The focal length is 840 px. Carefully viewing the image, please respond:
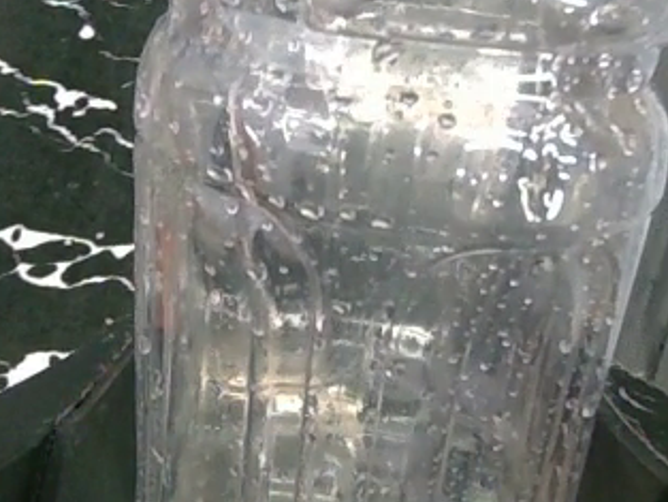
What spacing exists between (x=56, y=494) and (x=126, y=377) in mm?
19

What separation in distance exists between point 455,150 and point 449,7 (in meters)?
0.014

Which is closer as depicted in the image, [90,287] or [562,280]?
[562,280]

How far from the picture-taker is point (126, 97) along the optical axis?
38.0 centimetres

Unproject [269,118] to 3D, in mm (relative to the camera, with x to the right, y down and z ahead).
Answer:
(-6, -13, 82)

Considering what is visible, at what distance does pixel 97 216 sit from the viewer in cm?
38.4

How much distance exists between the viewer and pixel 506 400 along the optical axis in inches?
3.56

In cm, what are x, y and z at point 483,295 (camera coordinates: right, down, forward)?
(1.5, 0.5, 8.6)

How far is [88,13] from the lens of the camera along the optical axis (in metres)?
0.376

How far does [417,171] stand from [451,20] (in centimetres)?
1.5

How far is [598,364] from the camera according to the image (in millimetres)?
97

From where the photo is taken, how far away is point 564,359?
0.091 m

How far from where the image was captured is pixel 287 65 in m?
0.082

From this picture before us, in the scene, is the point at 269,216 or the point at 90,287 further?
the point at 90,287

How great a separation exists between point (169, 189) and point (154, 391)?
0.081 feet

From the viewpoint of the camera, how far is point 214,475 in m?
0.095

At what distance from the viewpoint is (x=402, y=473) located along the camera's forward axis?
91 millimetres

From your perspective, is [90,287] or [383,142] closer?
[383,142]

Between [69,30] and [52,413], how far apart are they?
32.2 centimetres

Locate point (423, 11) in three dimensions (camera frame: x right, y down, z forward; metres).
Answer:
(0.009, -0.023, 0.080)
